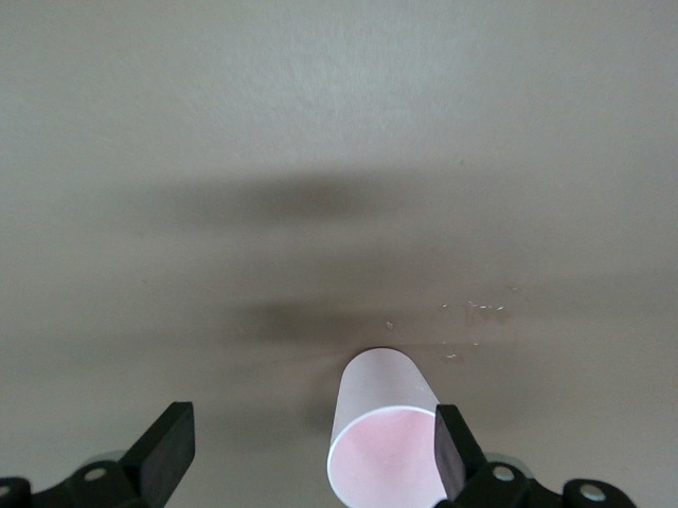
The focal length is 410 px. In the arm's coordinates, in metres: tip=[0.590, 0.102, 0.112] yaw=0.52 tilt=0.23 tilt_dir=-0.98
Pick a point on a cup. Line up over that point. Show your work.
Cup: at (366, 468)
Going straight down, the gripper lands at: (323, 296)
Gap right in the picture ≈ 0.025 m
Gap up in the picture ≈ -0.096 m
Picture right, in the arm's axes = (cos(yaw), sin(yaw)) = (cos(0.52), sin(0.52)) = (0.868, 0.497)
Picture up, in the arm's axes = (-sin(yaw), cos(yaw)) = (-0.497, 0.868)
Move = gap right · picture right + gap up · picture up = 0.025 · (0.868, 0.497) + (-0.096) · (-0.497, 0.868) = (0.069, -0.071) m
Goal = tip + move = (0.590, 0.102) + (0.069, -0.071) = (0.659, 0.031) m
Distance to move = √(0.069² + (-0.071)²) = 0.099 m
Lined up already (within 0.02 m)? 0.099 ≥ 0.02, so no
